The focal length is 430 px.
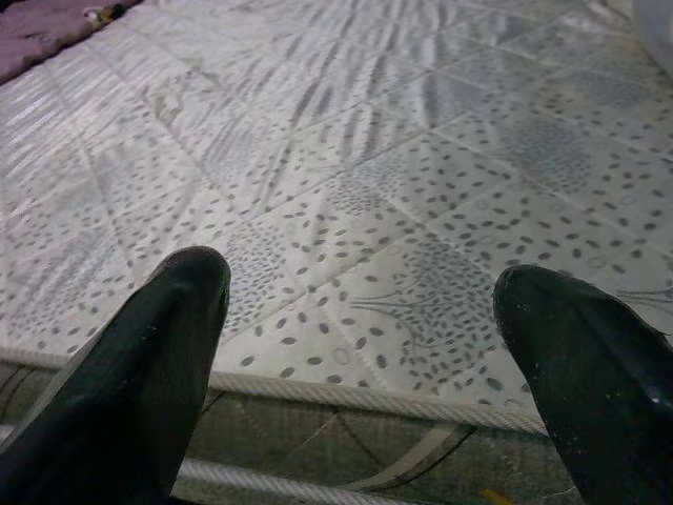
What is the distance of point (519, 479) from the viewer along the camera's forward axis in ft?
0.701

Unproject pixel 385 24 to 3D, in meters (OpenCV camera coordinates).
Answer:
(0.073, -0.345, 0.640)

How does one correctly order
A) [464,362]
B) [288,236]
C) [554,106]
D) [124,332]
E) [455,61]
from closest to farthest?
[124,332] → [464,362] → [288,236] → [554,106] → [455,61]

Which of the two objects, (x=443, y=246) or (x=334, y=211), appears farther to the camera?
(x=334, y=211)

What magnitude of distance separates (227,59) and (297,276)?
49.4cm

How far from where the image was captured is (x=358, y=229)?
327 mm

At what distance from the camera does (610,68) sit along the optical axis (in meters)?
0.439

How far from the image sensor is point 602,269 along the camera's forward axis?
0.864 ft

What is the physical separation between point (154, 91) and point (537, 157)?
53.7 centimetres

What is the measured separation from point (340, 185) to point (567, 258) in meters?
0.187

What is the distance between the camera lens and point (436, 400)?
224 mm

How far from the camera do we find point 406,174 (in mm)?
365

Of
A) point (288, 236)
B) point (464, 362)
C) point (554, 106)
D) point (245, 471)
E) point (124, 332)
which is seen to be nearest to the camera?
point (124, 332)

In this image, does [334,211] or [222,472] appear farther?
[334,211]

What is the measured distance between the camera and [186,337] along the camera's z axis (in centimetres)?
7.4

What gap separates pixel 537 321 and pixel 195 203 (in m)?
0.360

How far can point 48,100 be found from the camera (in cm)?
69.2

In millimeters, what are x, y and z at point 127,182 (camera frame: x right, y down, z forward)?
(-221, -74, 447)

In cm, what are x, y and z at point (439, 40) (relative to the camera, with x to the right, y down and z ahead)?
(13.5, -28.2, 56.2)

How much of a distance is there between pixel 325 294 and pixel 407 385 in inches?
3.34

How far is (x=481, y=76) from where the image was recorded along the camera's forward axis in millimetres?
472

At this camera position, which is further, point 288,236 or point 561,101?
point 561,101

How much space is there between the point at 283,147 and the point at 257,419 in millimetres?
276
